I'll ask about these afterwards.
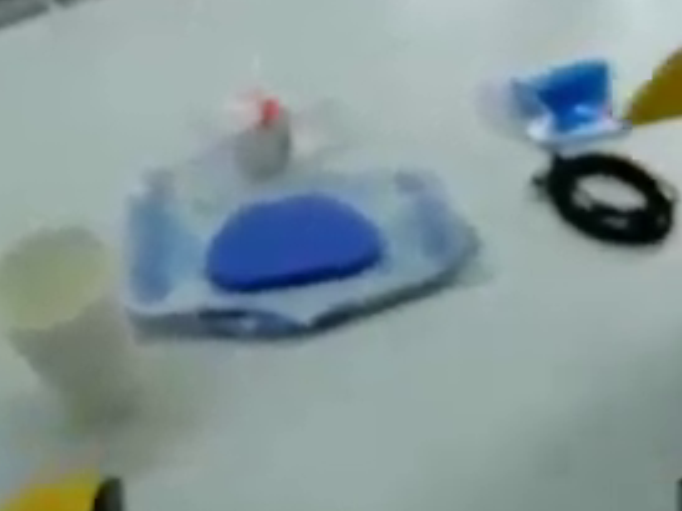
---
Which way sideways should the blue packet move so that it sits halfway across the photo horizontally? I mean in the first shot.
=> Left.
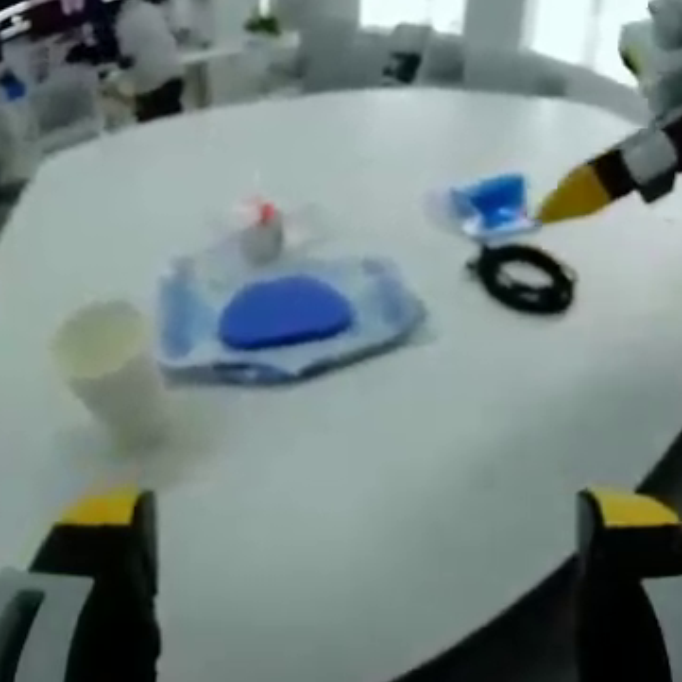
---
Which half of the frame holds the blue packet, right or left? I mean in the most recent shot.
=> Right.
